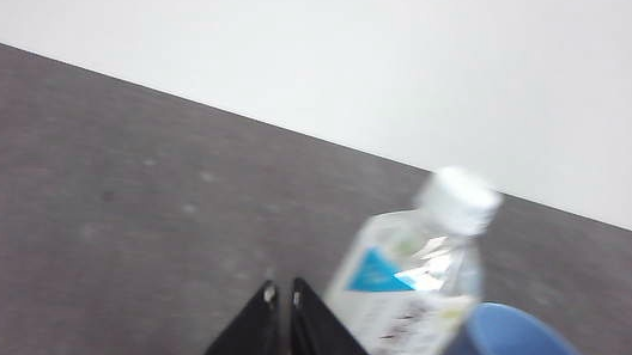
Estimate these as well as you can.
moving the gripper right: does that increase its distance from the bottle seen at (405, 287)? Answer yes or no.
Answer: no
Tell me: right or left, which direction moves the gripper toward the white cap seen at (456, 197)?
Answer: right
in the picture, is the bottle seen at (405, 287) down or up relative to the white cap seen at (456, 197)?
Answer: down
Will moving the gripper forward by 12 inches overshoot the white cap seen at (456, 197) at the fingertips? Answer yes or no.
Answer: yes
